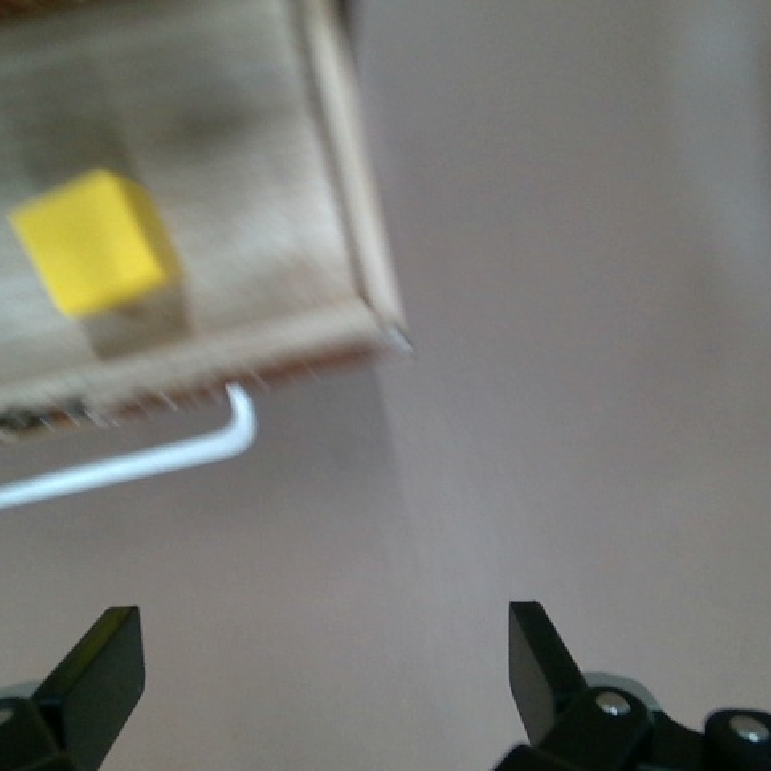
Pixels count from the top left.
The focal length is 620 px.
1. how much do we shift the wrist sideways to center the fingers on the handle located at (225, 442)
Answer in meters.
left 0.059 m
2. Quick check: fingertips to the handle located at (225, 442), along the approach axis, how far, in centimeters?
approx. 15.2 cm
